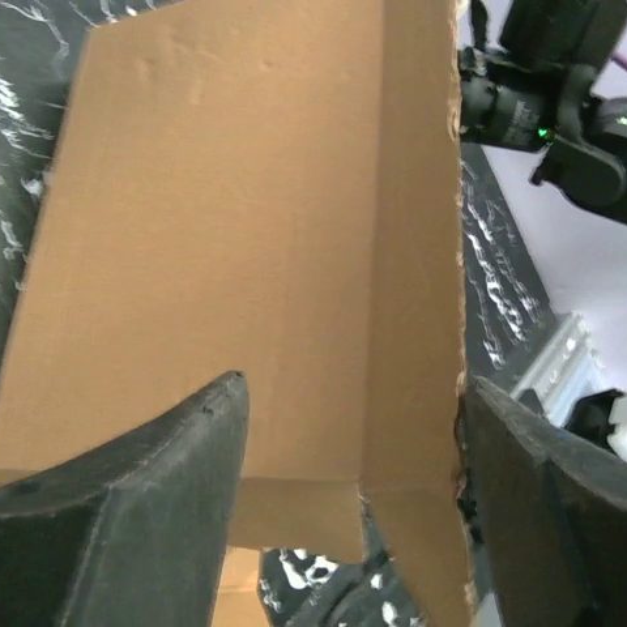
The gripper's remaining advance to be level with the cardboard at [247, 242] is 0.09 m.
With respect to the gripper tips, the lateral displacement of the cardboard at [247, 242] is 0.04 m left.
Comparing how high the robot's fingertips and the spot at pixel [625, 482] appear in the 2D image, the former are higher.
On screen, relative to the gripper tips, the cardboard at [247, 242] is higher.
